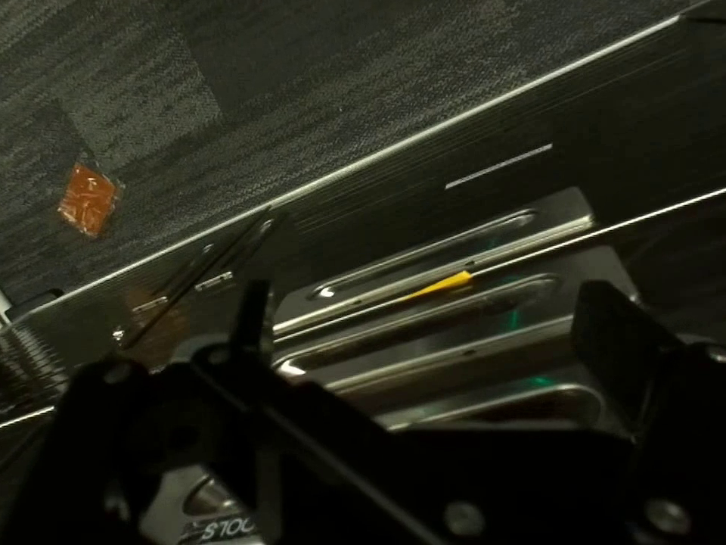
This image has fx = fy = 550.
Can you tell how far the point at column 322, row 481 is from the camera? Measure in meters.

0.083 meters, roughly.

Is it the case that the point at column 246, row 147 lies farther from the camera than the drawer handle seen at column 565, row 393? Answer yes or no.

Yes.

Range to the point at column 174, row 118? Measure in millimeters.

Roughly 1088 millimeters.

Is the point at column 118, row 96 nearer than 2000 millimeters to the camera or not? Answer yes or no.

Yes.

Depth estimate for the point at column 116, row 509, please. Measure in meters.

It's 0.074 meters away.

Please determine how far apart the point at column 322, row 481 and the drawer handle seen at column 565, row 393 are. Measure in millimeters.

roughly 126 millimeters

